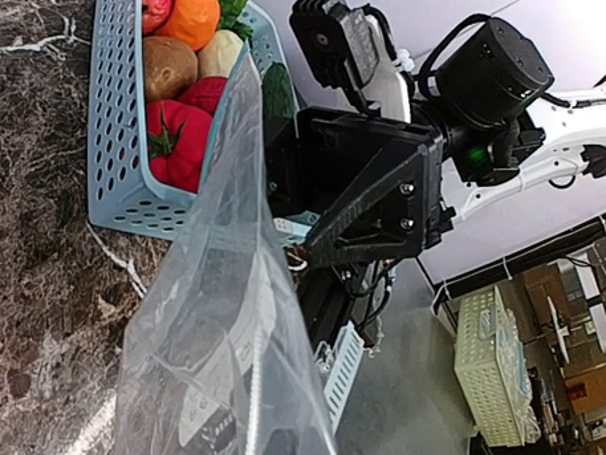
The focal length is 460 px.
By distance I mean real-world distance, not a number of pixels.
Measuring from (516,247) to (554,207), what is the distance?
0.105m

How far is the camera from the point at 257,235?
0.114 m

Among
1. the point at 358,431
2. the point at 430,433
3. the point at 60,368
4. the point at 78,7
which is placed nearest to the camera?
the point at 60,368

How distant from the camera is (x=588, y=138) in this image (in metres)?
0.395

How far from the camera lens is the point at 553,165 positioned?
1.602 feet

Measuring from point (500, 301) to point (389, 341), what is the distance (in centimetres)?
33.7

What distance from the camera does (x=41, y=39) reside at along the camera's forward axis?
1.023ft

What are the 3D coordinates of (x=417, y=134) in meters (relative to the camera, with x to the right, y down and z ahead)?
(0.061, -0.049, 0.233)

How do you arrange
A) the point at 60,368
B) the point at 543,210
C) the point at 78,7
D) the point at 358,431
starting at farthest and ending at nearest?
1. the point at 543,210
2. the point at 358,431
3. the point at 78,7
4. the point at 60,368

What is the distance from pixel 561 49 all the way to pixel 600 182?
0.238 metres

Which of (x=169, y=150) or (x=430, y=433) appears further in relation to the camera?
(x=430, y=433)

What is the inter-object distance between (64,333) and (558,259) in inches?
31.00

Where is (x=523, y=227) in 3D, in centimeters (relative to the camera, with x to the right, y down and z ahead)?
(39.8, 0.3, 75.8)

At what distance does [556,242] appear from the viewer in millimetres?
738

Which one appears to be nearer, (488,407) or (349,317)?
(349,317)

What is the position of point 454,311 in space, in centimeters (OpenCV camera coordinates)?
(30.8, 17.1, 88.5)

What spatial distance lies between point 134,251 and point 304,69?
0.532 meters

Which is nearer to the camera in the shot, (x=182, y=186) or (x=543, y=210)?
(x=182, y=186)

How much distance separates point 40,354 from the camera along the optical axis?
0.233 m

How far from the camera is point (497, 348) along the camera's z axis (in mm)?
716

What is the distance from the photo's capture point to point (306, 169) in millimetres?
290

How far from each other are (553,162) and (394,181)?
1.237 feet

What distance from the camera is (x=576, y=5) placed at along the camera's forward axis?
568mm
